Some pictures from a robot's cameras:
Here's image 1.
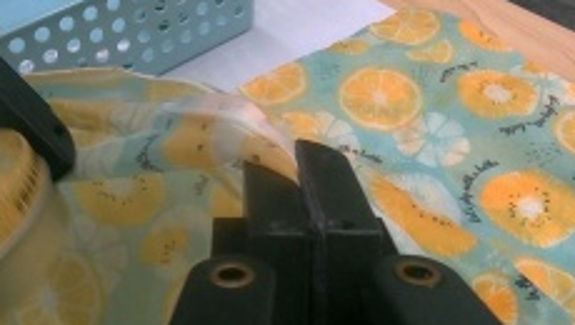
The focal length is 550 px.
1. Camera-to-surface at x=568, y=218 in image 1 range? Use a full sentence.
The surface at x=568, y=218 in image 1 lies at roughly 0.284 m from the camera.
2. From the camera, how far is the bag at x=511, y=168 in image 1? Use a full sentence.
Looking through the camera, the bag at x=511, y=168 in image 1 is about 0.305 m away.
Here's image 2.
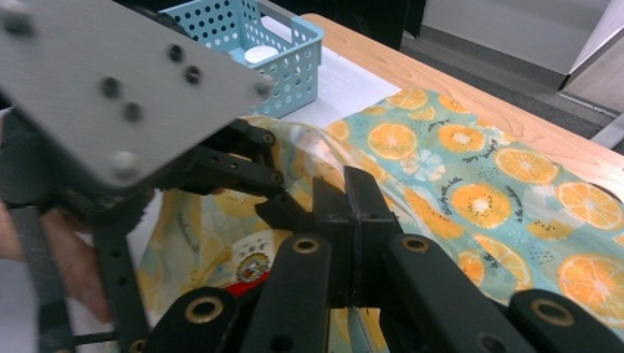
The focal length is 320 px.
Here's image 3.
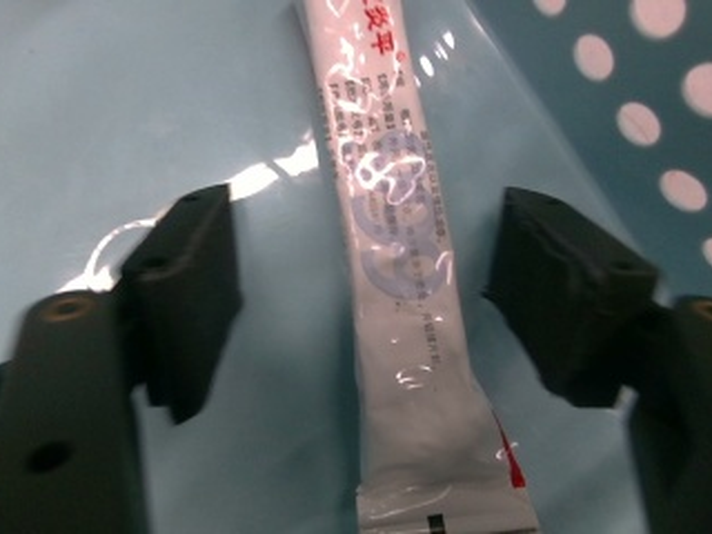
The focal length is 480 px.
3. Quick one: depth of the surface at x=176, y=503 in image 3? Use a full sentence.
Judging by eye, the surface at x=176, y=503 in image 3 is 0.103 m from the camera.
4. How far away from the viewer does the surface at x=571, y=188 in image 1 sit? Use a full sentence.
Looking through the camera, the surface at x=571, y=188 in image 1 is about 0.292 m away.
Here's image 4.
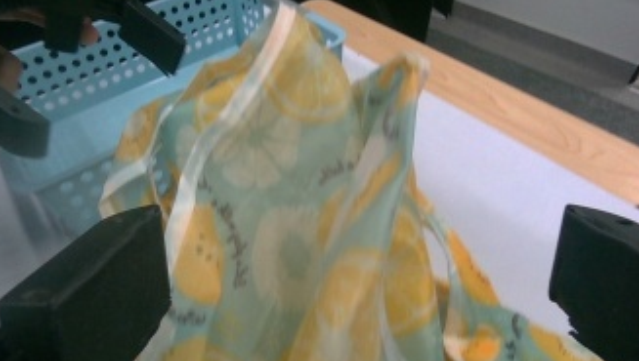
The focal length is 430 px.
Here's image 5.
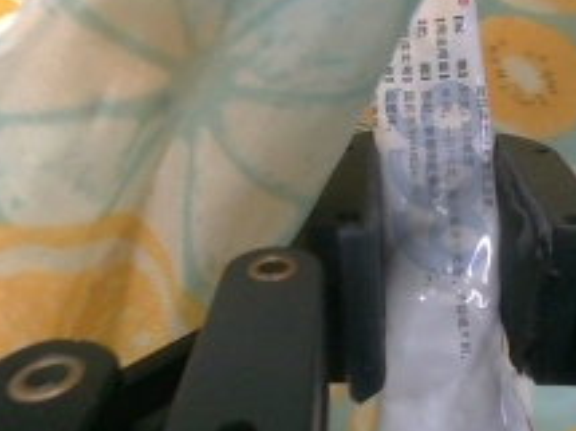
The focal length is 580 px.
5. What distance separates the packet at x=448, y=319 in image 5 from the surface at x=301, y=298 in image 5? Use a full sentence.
The distance of the packet at x=448, y=319 in image 5 from the surface at x=301, y=298 in image 5 is about 0.029 m.
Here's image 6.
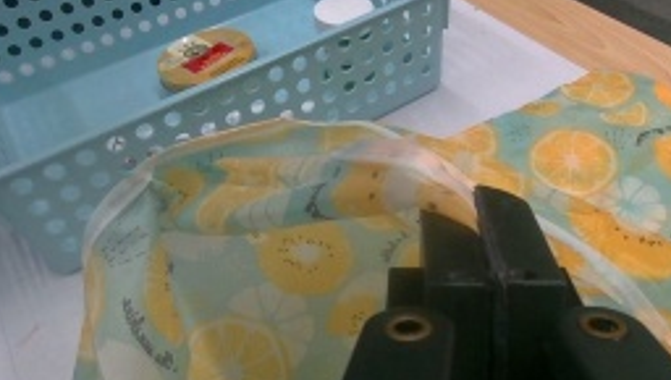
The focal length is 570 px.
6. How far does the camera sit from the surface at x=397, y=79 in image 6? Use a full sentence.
The distance from the camera to the surface at x=397, y=79 in image 6 is 0.373 m.
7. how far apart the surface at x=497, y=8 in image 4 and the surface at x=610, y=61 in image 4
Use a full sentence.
The direct distance between the surface at x=497, y=8 in image 4 and the surface at x=610, y=61 in image 4 works out to 0.457 m.
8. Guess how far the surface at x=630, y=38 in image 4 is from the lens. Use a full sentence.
The estimated depth of the surface at x=630, y=38 in image 4 from the camera is 1.380 m.
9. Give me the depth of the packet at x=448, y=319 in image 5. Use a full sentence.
The camera sees the packet at x=448, y=319 in image 5 at a depth of 0.089 m.
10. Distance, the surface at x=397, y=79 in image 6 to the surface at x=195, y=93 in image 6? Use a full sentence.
The surface at x=397, y=79 in image 6 and the surface at x=195, y=93 in image 6 are 0.134 m apart.
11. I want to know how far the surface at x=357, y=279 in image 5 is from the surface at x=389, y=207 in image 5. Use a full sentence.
Taking depth into account, the surface at x=357, y=279 in image 5 and the surface at x=389, y=207 in image 5 are 0.016 m apart.
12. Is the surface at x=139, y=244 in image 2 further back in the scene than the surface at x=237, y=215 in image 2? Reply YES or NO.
YES
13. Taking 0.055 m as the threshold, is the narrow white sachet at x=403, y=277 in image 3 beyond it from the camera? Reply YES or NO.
YES
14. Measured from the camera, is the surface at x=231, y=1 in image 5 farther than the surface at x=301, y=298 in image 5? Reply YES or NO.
YES
